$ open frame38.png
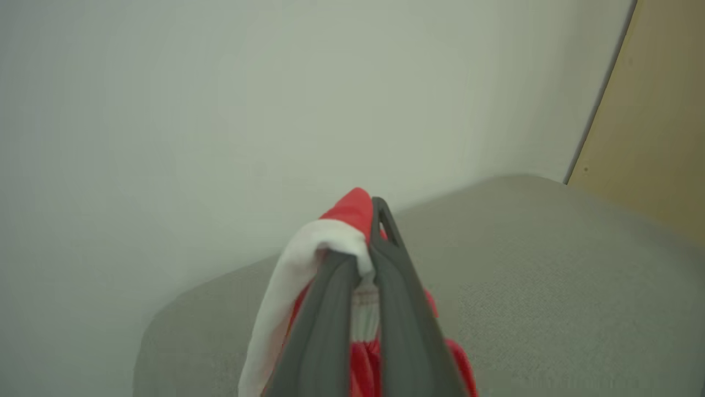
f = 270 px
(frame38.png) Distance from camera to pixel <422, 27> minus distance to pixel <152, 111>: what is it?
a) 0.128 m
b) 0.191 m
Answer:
a)
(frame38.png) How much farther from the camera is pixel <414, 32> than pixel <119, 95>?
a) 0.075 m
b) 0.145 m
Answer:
b)
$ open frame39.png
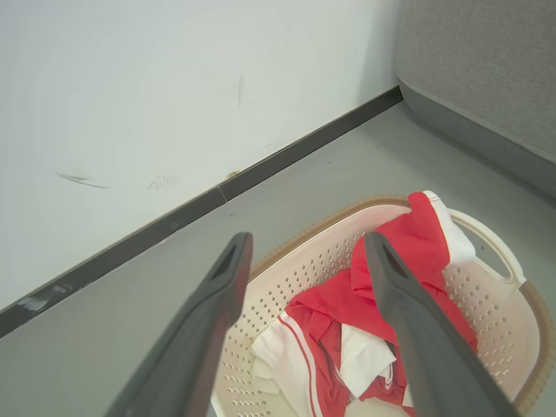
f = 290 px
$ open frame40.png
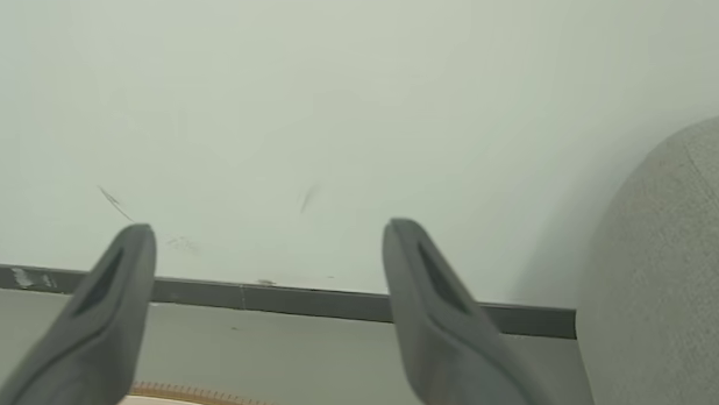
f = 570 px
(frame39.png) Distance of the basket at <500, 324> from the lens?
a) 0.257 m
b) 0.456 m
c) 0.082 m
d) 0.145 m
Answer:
a)
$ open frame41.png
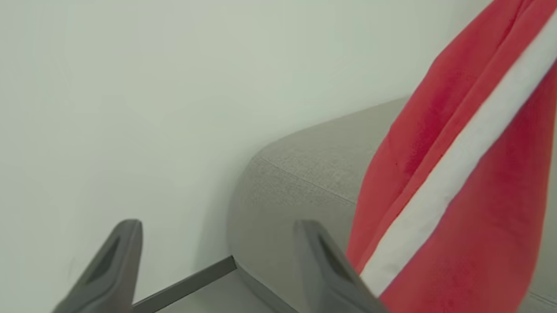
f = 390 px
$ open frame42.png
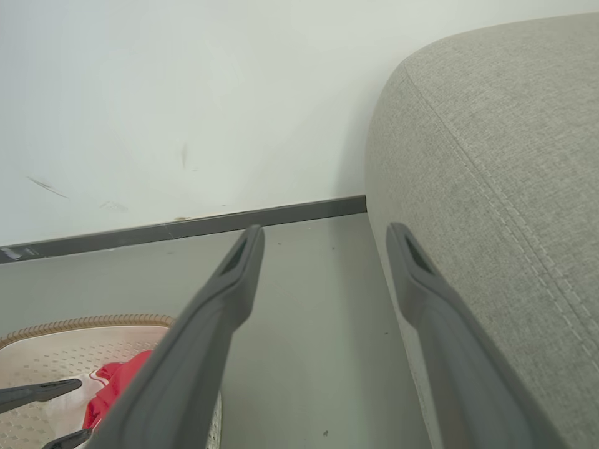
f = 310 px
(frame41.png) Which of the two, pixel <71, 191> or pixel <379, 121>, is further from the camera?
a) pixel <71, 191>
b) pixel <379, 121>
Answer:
b)
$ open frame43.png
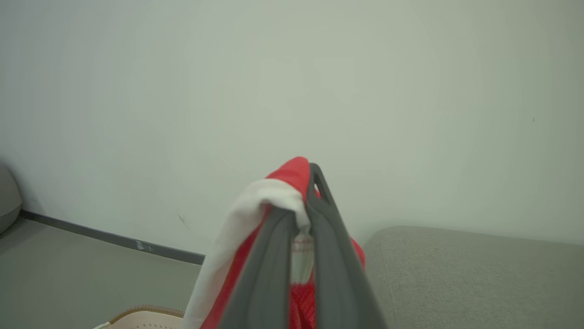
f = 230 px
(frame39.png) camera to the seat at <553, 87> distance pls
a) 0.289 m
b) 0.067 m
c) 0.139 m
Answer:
a)
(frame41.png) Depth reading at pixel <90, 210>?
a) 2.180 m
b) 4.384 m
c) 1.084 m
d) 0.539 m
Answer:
d)
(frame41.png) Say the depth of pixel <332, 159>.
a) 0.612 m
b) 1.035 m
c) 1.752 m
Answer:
a)
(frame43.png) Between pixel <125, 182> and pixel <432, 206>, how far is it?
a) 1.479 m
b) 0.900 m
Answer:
b)
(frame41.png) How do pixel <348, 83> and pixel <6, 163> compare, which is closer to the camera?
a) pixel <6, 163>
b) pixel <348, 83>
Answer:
a)
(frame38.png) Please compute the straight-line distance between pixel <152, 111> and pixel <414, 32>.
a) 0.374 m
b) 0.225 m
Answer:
a)
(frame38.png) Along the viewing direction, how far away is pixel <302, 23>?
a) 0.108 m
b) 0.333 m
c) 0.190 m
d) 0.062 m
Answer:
b)
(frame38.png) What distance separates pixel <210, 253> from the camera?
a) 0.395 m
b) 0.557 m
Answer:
a)
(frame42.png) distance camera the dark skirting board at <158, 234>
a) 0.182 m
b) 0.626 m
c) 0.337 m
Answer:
b)
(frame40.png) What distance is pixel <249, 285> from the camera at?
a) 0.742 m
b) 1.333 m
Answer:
a)
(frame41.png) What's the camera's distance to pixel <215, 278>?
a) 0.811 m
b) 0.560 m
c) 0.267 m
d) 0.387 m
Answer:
a)
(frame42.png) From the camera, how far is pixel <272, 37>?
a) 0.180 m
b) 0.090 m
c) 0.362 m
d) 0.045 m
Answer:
c)
